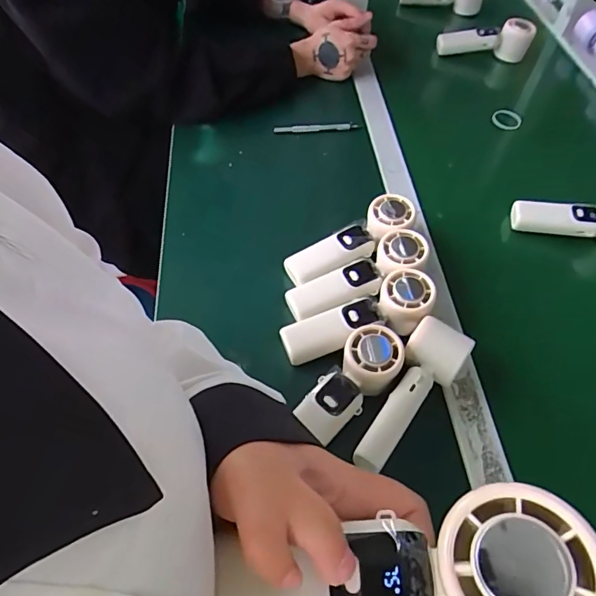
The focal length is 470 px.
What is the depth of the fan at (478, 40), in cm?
87.1
